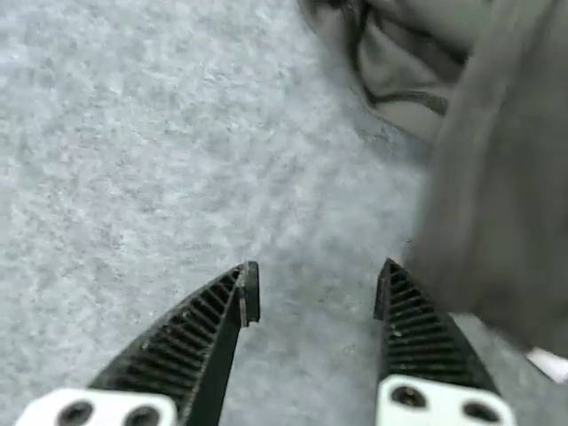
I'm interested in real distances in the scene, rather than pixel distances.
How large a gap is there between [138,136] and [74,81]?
3.1 centimetres

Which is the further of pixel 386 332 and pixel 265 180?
pixel 265 180

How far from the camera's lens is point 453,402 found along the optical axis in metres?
0.071

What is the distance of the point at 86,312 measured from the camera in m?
0.141

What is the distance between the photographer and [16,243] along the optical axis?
5.65 inches

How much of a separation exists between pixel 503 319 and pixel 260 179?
9.5 centimetres

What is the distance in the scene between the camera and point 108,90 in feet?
0.476

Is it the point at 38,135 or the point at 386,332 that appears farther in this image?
the point at 38,135

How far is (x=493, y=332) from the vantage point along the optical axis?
0.140 metres

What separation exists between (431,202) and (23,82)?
0.149 metres

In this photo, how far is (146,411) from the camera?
71 mm

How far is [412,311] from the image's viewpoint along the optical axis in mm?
100

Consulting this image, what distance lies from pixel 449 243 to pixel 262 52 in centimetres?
9.0

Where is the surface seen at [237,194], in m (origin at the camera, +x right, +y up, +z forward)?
(-0.013, 0.005, 0.142)

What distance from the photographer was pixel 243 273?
0.119 metres

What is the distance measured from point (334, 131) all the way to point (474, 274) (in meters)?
0.065

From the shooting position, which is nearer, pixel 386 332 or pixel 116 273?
pixel 386 332

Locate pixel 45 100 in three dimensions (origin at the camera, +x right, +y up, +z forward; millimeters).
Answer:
(-81, 39, 145)

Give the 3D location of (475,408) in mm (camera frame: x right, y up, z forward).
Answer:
(35, -35, 71)

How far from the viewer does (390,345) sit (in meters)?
0.089

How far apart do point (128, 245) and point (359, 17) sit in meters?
0.113
